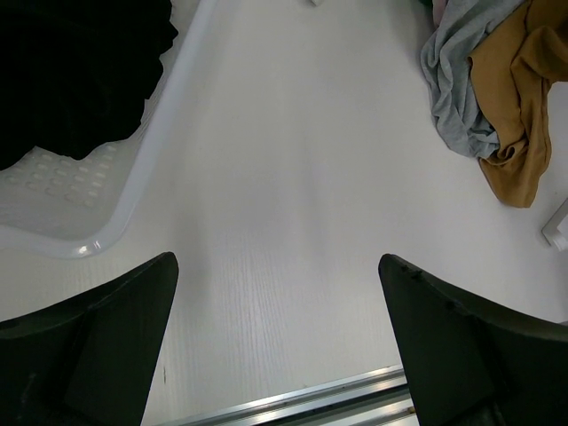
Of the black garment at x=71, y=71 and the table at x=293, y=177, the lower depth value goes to the black garment.
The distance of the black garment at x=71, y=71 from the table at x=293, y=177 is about 23 centimeters.
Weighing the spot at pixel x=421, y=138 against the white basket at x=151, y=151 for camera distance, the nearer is the white basket at x=151, y=151.
